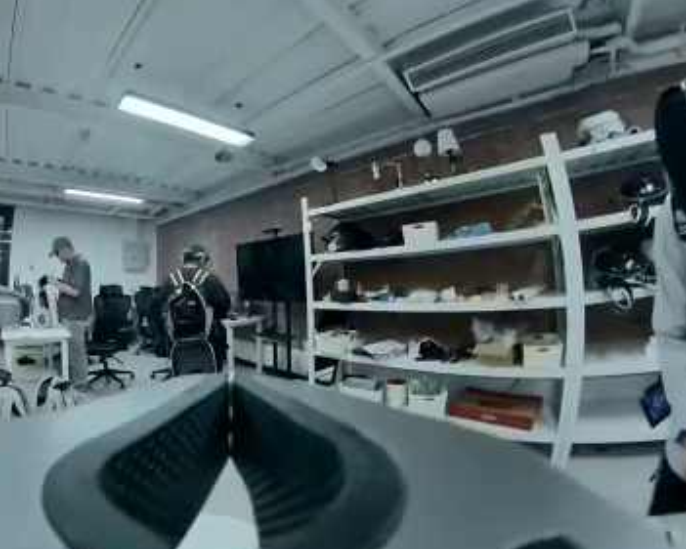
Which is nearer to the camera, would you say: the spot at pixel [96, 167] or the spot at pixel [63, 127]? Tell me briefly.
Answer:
Should be the spot at pixel [63, 127].
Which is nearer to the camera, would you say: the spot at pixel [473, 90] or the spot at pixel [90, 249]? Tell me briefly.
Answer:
Should be the spot at pixel [473, 90].
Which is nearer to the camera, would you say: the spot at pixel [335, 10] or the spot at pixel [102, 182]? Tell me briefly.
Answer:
Should be the spot at pixel [335, 10].
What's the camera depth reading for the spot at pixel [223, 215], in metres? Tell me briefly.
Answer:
About 4.50 metres.
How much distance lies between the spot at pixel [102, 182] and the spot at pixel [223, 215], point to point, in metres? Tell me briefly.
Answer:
2.11 metres
